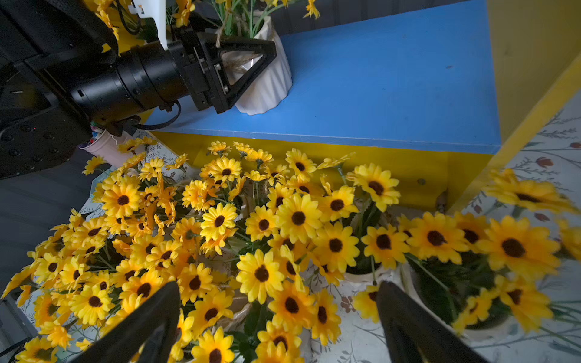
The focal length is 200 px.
| the blue board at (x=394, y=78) depth along approach from fingertips (millimeters) | 189 |
| end effector to the white ribbed pot at (x=267, y=91) axial (millimeters) | 217 |
| lateral correction for the sunflower at (x=436, y=237) | right |
| sideways move to the white ribbed pot at (x=267, y=91) (millimeters; use signs: + is left) | 21 |
| jaw tips to the sunflower at (x=436, y=237) forward along the gripper's pointing direction (millimeters) | 62 |
| the blue board lateral side vs the fingertips | right |
